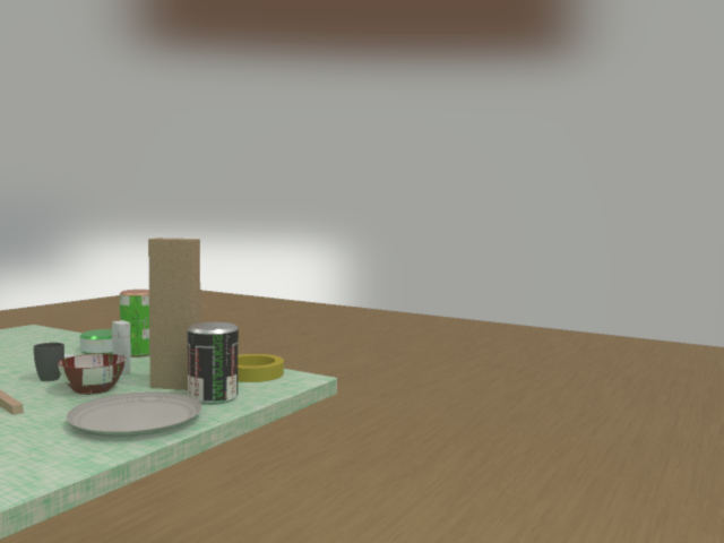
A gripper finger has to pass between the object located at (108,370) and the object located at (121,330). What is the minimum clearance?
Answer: roughly 0.036 meters
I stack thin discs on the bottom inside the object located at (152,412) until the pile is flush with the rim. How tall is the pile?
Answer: roughly 0.010 meters
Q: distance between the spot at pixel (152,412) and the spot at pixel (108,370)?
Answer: roughly 0.131 meters
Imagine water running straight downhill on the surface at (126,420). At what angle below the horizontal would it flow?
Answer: roughly 0 deg
